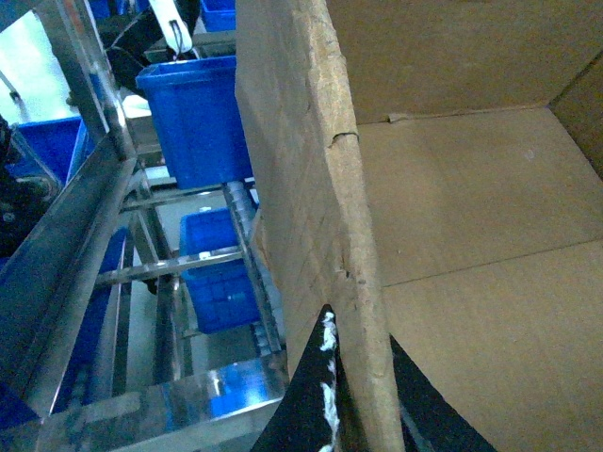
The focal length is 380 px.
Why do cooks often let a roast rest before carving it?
Resting helps the meat hold on to its juices when it is cut.
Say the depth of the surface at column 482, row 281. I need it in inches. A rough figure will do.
11
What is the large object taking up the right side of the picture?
It is an open cardboard box.
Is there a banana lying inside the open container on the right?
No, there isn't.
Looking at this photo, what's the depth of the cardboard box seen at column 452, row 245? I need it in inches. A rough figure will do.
12
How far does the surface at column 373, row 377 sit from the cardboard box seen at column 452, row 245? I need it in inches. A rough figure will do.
10
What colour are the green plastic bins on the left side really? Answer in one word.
Blue.
